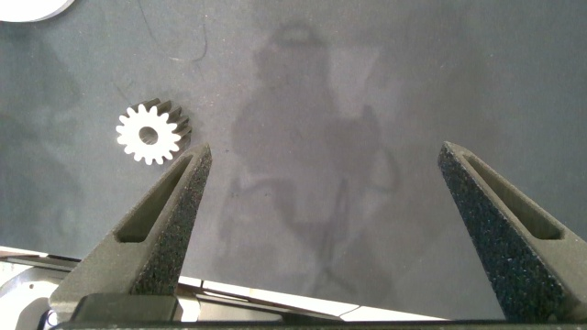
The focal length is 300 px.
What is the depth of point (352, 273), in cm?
33.2
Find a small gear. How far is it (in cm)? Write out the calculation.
Pixel: (156, 129)
Edge pixels: (128, 153), (178, 107)
Apparent span = sqrt((178 - 128)^2 + (153 - 107)^2) = 68 px
True span ≈ 5.5 cm
Distance = focal length * true span / apparent span = 300 * 5.5 / 68 = 24.3 cm
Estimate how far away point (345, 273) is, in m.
0.332
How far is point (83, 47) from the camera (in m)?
0.240
